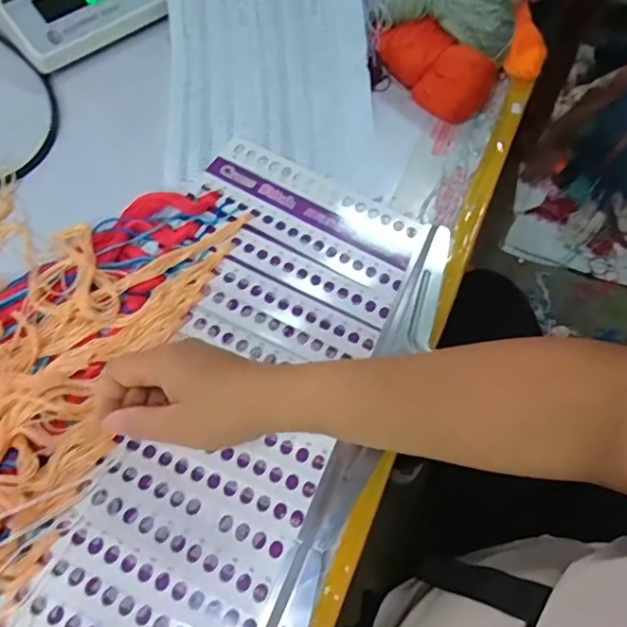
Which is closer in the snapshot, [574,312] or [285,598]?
[285,598]

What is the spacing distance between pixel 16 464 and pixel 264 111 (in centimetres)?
39.7

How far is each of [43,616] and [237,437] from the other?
179 mm

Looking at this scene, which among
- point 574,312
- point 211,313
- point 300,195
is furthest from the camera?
point 574,312

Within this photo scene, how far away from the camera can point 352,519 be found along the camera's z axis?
1.285 feet

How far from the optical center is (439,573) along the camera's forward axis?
0.39 m

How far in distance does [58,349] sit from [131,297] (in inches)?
2.71

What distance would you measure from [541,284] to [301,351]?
881 millimetres

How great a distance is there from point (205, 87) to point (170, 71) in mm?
42

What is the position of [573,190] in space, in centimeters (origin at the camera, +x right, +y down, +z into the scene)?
(58.6, -27.7, 120.3)

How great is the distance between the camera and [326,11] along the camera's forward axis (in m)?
0.56

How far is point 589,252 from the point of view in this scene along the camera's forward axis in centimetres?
116.8

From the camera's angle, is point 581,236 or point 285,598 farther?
point 581,236

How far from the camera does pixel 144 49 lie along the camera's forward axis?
582mm

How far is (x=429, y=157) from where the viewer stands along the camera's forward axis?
1.767 feet

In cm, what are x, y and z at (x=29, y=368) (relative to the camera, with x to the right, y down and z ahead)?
(-22.0, 4.3, 41.9)

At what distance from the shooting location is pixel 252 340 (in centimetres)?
44.9

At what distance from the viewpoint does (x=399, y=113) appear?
0.57m

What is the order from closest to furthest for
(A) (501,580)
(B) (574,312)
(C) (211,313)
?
(A) (501,580)
(C) (211,313)
(B) (574,312)

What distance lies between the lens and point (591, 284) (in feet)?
3.79

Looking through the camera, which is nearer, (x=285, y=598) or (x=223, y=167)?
(x=285, y=598)

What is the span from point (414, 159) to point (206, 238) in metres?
0.22

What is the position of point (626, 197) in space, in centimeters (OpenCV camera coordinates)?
(68.0, -25.2, 115.6)
